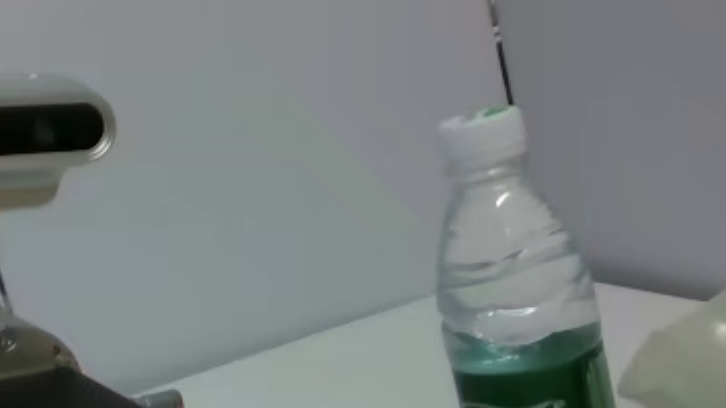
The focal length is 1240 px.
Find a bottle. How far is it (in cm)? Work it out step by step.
Position in the image: (530, 349)
Edges: (446, 351), (599, 321)
Apparent span = √((599 − 446)² + (351 − 321)²) = 156 px
Physical span ≈ 5.8 cm
Depth = focal length × physical span ÷ apparent span = 1240 × 5.8 ÷ 156 = 46.1 cm
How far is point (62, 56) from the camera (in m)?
0.84
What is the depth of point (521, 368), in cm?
47.4
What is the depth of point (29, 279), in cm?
85.9
